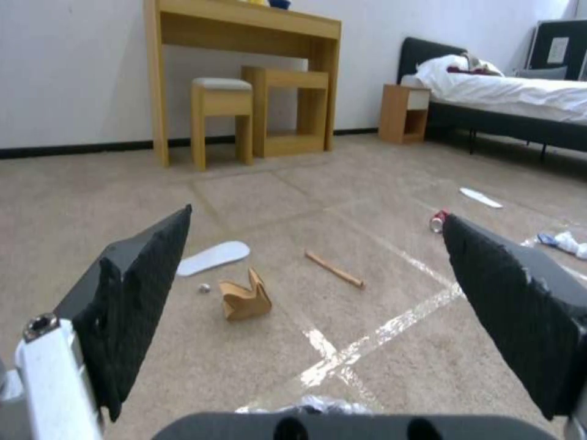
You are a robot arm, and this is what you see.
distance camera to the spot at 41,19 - 5.5 feet
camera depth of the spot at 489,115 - 8.8 feet
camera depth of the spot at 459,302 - 3.1 feet
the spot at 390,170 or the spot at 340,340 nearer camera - the spot at 340,340
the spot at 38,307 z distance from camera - 2.6 feet
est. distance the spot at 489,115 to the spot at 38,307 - 10.5 feet
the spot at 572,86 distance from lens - 7.3 feet
